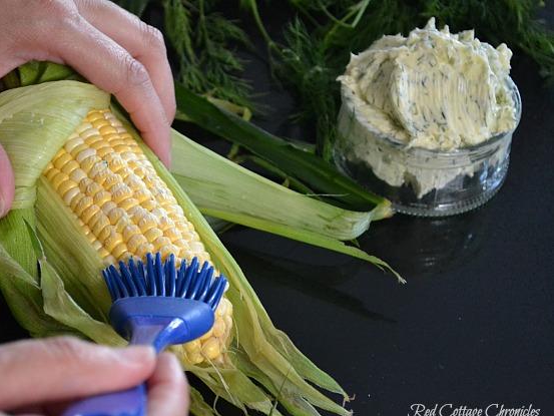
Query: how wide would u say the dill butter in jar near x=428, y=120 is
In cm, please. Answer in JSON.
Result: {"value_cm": 8.3}
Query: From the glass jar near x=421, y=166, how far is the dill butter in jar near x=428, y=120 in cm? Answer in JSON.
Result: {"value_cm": 2.2}
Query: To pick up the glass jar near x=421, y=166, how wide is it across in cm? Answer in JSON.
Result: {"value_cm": 8.3}
